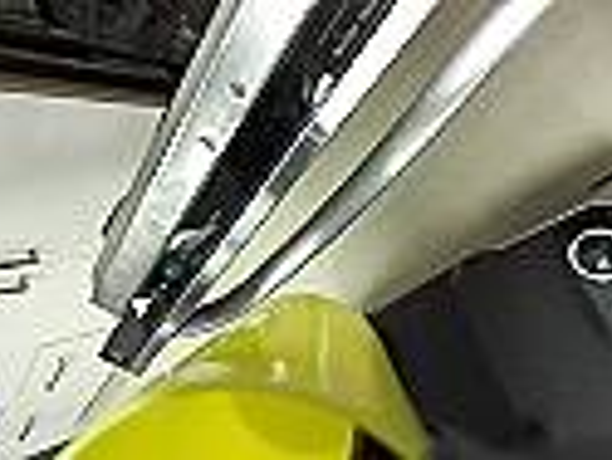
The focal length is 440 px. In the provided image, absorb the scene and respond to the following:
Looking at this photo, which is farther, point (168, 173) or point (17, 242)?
point (17, 242)

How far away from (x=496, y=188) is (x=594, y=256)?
0.363 m

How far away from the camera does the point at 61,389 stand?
166.2 centimetres

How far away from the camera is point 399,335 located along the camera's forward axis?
27.05 inches

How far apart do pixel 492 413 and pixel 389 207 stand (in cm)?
48.7

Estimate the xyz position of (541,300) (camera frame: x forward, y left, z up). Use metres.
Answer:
(0.488, -0.267, -0.081)

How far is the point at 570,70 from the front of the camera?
0.689 meters

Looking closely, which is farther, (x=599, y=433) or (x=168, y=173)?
(x=599, y=433)

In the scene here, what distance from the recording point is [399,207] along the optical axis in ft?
3.060

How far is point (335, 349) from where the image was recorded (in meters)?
0.160

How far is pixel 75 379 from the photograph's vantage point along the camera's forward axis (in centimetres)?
166.2

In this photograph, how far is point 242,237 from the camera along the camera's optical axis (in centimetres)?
32.7

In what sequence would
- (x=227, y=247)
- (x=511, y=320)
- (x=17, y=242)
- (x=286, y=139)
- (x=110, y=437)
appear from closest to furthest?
(x=110, y=437), (x=286, y=139), (x=227, y=247), (x=511, y=320), (x=17, y=242)

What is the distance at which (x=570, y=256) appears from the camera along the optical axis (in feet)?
1.496

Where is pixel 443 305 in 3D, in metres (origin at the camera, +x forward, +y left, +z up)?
(0.630, -0.198, -0.110)

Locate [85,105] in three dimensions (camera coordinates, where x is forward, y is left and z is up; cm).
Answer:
(69.1, 33.5, 19.1)

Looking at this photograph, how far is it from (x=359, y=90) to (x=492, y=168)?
605 millimetres

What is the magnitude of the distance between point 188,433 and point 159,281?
0.753 feet

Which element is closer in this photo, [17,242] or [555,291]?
[555,291]

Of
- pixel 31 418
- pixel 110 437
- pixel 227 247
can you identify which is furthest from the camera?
pixel 31 418

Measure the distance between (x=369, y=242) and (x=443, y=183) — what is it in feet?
0.736

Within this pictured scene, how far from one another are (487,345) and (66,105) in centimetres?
68.3

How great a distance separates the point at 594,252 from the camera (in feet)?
1.438
